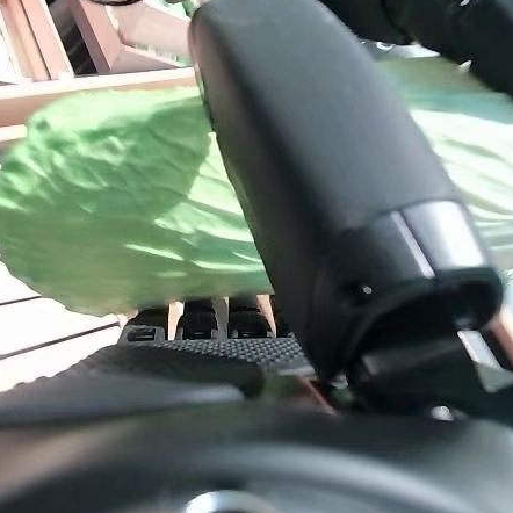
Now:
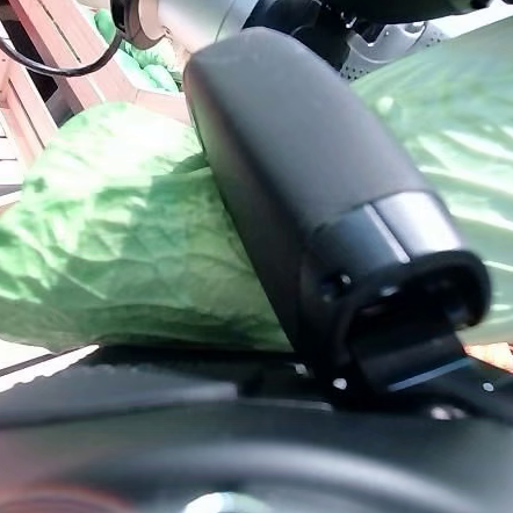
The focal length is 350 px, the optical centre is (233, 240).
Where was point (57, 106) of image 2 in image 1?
[60, 13]
